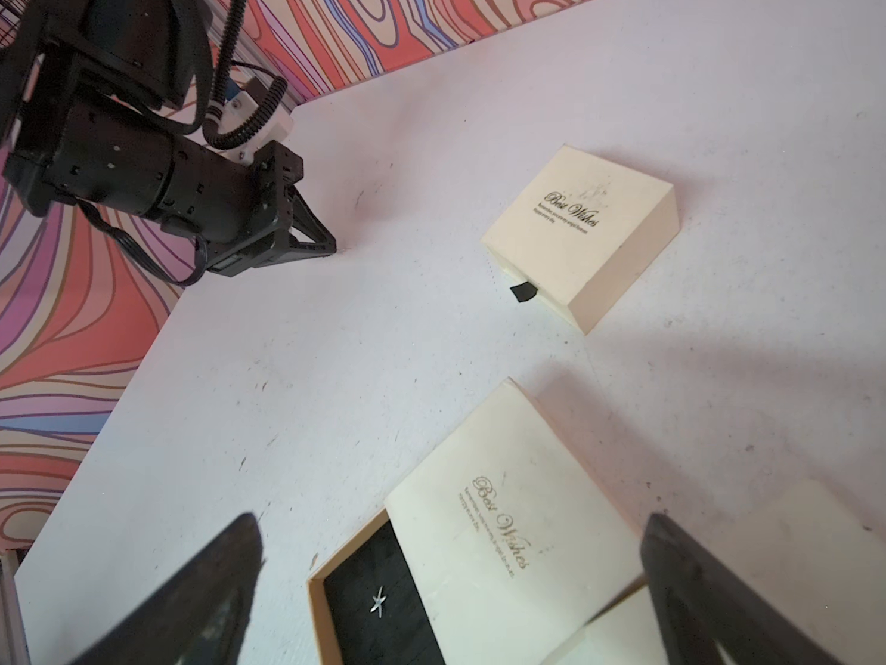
How far forward until the jaws are level with the drawer at pixel (355, 575) (metres)? -> 0.074 m
how much do we translate the arm in the plane at right angles to the fingers to target the drawer at pixel (355, 575)
Use metres. -> 0.054 m left and 0.135 m down
